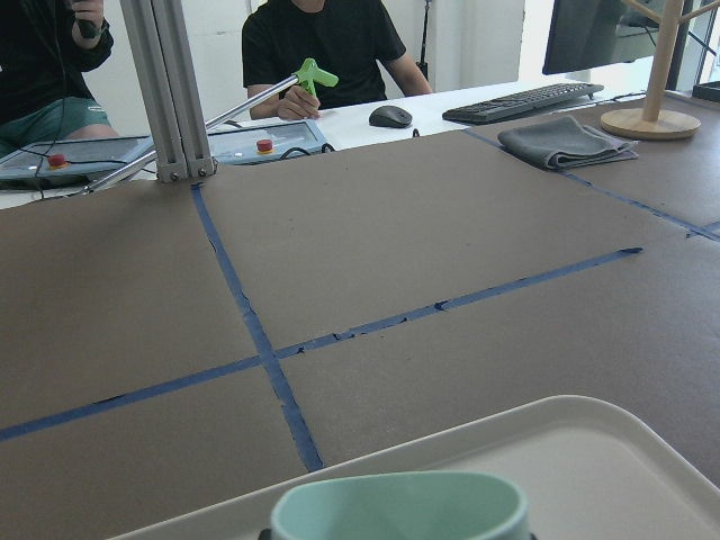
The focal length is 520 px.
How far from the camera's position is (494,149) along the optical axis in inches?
27.84

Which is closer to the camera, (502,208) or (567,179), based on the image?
(502,208)

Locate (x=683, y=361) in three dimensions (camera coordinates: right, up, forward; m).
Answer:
(0.198, -0.054, 0.320)

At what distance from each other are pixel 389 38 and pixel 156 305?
5.038 feet

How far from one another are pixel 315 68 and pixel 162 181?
781 mm

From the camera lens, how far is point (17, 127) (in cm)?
134.9

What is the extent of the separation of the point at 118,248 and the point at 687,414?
0.468m

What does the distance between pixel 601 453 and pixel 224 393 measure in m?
0.209

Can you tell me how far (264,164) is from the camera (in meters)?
0.689

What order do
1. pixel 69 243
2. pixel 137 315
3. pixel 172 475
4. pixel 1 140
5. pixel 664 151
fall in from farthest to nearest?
1. pixel 1 140
2. pixel 664 151
3. pixel 69 243
4. pixel 137 315
5. pixel 172 475

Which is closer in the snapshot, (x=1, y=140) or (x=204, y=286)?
(x=204, y=286)

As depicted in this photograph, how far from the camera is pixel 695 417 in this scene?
280 mm

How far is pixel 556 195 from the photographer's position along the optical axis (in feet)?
1.826

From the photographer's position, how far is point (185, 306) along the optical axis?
401 millimetres

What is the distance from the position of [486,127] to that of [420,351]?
555 mm

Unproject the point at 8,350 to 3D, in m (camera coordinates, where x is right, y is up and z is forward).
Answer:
(-0.244, -0.054, 0.361)

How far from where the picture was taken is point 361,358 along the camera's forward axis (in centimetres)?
33.7

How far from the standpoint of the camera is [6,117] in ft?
4.427

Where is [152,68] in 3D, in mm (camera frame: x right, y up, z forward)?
(-227, 224, 571)

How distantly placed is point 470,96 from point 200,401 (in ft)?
4.503

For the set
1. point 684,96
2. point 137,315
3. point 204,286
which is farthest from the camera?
point 684,96

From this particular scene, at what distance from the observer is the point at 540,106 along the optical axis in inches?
49.95

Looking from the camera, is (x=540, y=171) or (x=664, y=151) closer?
(x=540, y=171)
